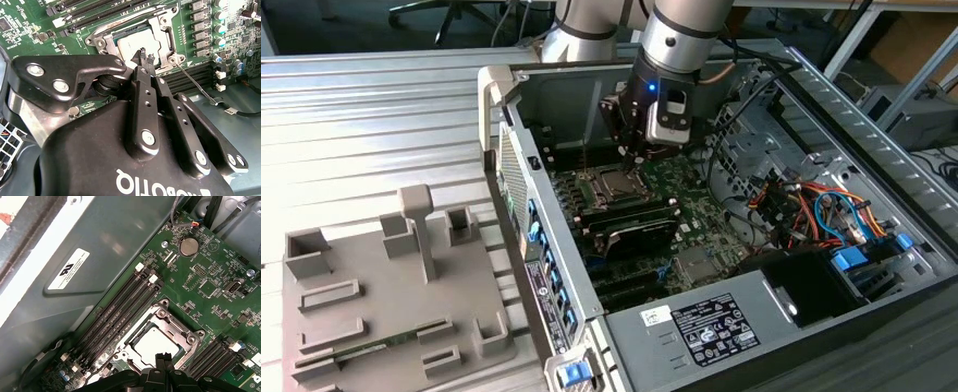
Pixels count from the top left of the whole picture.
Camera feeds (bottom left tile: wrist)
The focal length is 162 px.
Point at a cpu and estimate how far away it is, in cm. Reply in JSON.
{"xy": [156, 343], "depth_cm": 19.0}
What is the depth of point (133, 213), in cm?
11.2
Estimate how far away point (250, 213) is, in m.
0.186
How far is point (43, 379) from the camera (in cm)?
22.7
